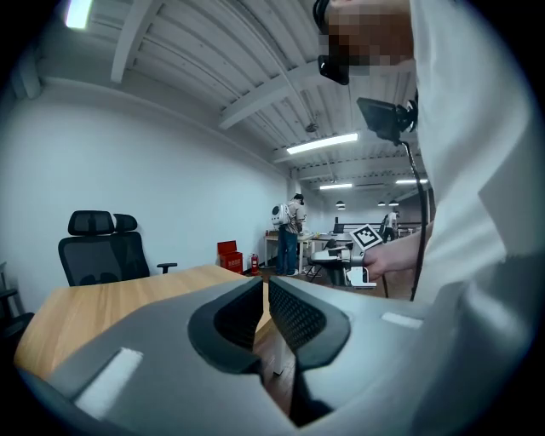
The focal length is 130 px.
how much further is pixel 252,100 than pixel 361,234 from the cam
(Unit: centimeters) ~97cm
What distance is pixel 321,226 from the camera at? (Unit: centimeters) ~516cm
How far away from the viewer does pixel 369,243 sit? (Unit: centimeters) ~25cm
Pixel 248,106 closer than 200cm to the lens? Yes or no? yes
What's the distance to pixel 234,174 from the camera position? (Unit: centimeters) ~207cm
